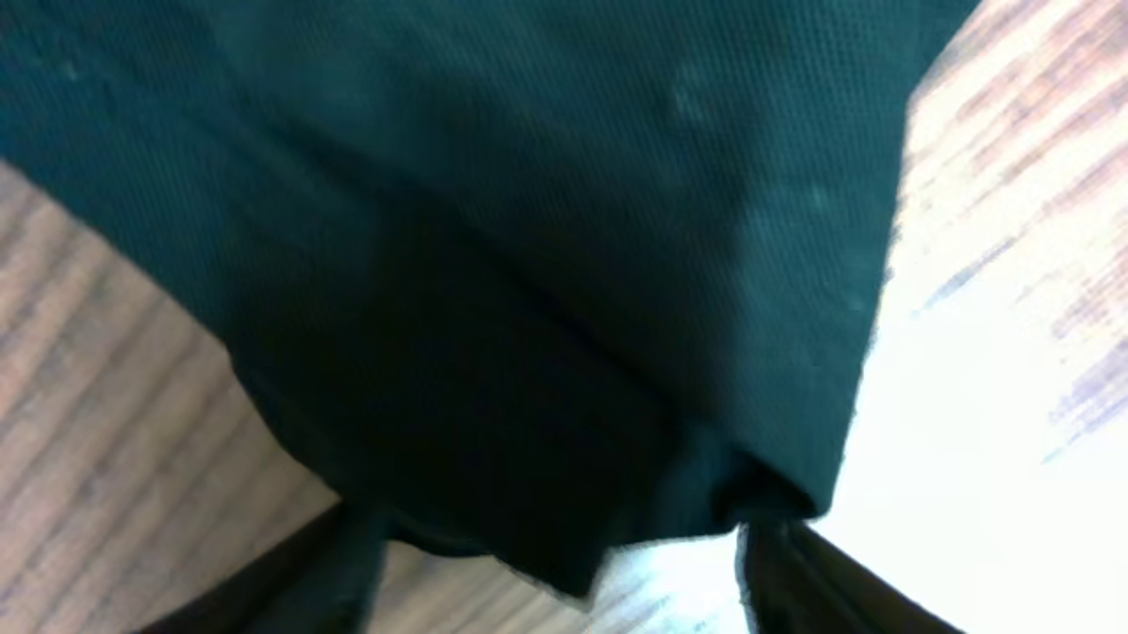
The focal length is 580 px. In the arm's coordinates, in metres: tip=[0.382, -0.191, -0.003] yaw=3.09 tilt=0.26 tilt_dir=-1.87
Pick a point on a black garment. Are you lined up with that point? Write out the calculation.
Black garment: pixel (512, 217)
Where the gripper would land: (560, 520)
Error right in the picture ≈ -0.007 m
Error up in the picture ≈ 0.050 m
Picture right, in the arm's axes = (cos(yaw), sin(yaw)) = (cos(3.09), sin(3.09)) = (-0.999, 0.052)
Picture up, in the arm's axes = (-sin(yaw), cos(yaw)) = (-0.052, -0.999)
Move = error right × picture right + error up × picture up = -0.007 × (-0.999, 0.052) + 0.050 × (-0.052, -0.999) = (0.004, -0.050) m
New position = tip + move = (0.382, -0.191) + (0.004, -0.050) = (0.386, -0.241) m
Distance to move = √(0.004² + (-0.050)²) = 0.050 m
Lined up (within 0.02 m)? 0.050 ≥ 0.02, so no
